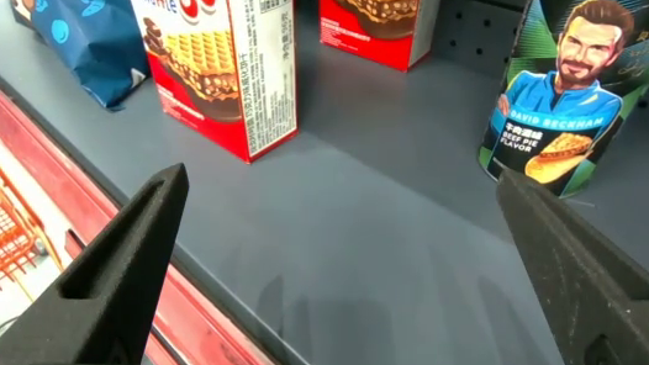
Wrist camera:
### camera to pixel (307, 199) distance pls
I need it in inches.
10.3 inches or so.

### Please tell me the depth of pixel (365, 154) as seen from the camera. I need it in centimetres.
Somewhere near 29.4 centimetres.

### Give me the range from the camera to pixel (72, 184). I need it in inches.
That's 11.7 inches.

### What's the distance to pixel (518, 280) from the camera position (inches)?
Pixel (518, 280) sits about 9.0 inches away.

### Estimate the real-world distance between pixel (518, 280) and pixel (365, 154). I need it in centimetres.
Roughly 12.7 centimetres.

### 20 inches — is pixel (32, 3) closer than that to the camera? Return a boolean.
True

